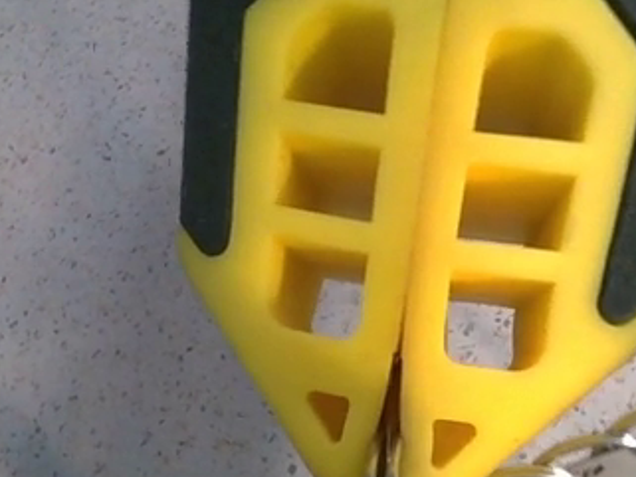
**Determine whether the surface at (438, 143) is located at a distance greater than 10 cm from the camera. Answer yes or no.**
No.

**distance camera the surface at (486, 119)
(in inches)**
Somewhere near 3.6 in.

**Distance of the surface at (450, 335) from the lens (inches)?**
It's roughly 12.0 in from the lens.

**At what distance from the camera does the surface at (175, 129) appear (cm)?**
I'd say 40.2 cm.

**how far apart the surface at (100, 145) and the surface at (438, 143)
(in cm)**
Roughly 35.9 cm in a straight line.

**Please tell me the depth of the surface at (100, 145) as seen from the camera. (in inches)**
The camera is 16.2 in from the surface at (100, 145).

